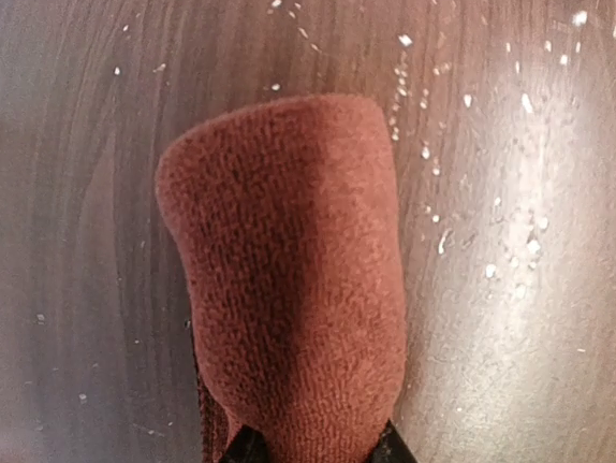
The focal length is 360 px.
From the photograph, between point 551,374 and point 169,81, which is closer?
point 551,374

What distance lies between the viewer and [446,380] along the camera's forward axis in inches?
4.34

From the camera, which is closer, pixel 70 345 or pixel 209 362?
pixel 209 362

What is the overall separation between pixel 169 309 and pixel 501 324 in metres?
0.121

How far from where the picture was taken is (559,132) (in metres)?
0.098

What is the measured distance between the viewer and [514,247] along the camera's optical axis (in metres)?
0.104

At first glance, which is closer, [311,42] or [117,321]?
[311,42]

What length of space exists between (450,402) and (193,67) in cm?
15.5

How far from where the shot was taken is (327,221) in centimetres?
7.3

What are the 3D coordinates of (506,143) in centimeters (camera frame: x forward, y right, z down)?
(10.3, 6.4, -2.9)

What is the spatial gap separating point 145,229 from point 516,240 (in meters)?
0.134

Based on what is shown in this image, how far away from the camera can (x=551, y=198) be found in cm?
10.0

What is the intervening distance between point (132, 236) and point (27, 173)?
85 millimetres

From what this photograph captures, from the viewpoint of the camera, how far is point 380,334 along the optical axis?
74mm

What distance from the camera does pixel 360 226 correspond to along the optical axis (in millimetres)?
75

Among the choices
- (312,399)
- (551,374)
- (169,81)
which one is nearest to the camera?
(312,399)

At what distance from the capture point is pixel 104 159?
0.136 m

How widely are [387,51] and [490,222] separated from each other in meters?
0.066

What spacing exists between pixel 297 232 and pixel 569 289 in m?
0.097

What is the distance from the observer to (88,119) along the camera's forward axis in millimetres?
137

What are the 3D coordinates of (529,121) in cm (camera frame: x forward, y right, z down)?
(10.0, 7.3, -3.7)

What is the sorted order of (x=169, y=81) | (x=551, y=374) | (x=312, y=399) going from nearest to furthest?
1. (x=312, y=399)
2. (x=551, y=374)
3. (x=169, y=81)

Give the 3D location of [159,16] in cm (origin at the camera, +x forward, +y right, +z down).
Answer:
(12.8, -6.4, -9.2)
